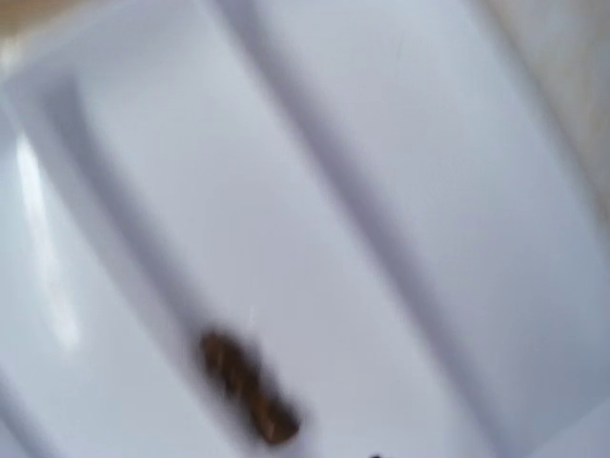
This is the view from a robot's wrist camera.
the spot at (x=267, y=85) z distance from camera ... 19 cm.
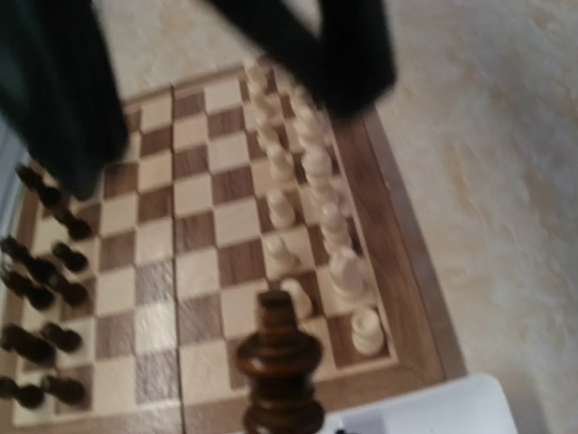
the spot at (x=130, y=63) z distance from camera ... 47 cm.
